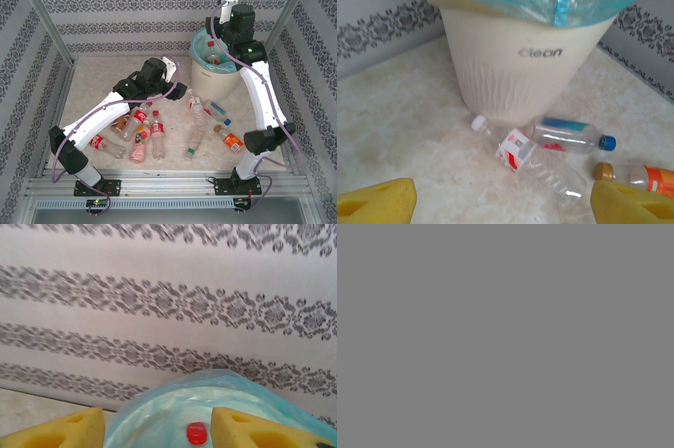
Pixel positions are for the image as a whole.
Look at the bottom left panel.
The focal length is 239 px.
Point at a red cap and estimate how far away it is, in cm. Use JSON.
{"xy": [196, 433], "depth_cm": 32.4}
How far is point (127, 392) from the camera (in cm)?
56.9
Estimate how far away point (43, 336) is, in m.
0.507
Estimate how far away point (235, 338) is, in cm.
41.8
